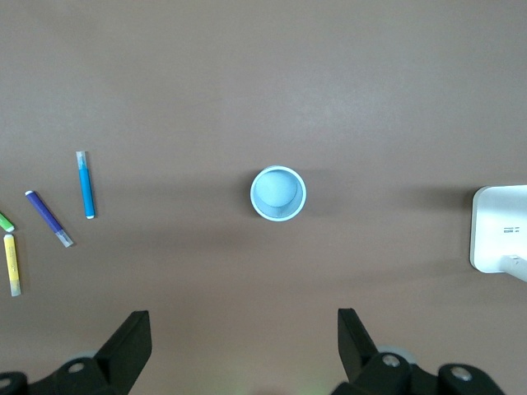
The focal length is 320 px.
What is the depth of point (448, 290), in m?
0.634
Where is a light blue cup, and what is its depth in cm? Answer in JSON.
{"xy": [278, 192], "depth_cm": 60.6}
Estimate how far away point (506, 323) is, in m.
0.640
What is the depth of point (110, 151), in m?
0.611
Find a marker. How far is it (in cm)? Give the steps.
Pixel: (31, 195)
Endpoints: (28, 191), (70, 245)
Apparent size = √((70 − 28)² + (245 − 191)²) = 68 px
Actual size ≈ 13.2 cm
Distance from the camera = focal length × actual size ÷ apparent size = 320 × 13.2 ÷ 68 = 62.1 cm
